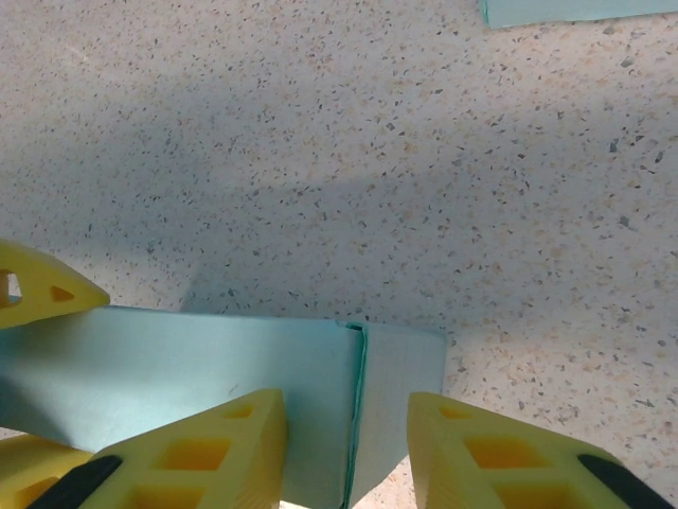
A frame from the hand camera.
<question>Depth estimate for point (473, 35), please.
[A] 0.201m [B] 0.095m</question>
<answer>A</answer>
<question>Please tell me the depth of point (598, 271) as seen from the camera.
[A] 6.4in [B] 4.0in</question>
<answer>A</answer>
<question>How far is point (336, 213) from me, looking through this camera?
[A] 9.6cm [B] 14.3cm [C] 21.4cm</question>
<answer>C</answer>
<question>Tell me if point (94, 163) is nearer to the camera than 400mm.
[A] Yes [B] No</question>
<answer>A</answer>
